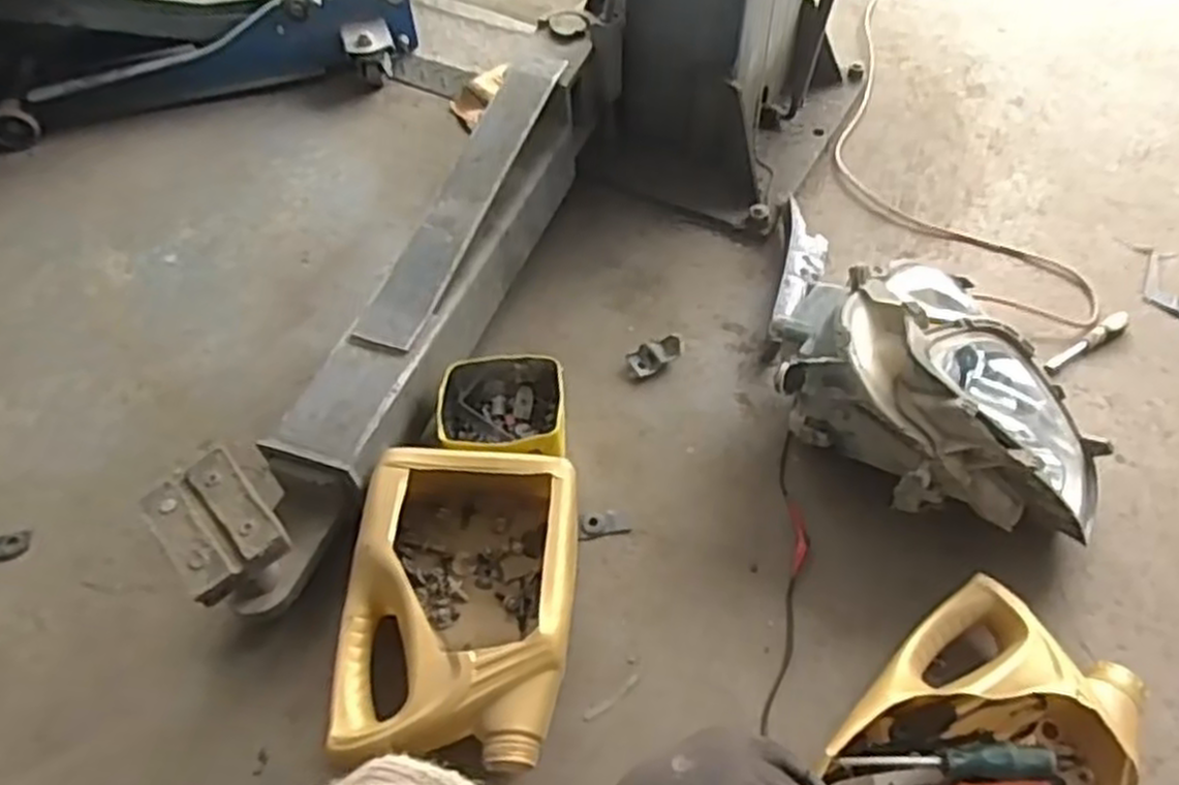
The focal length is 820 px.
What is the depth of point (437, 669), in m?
0.74
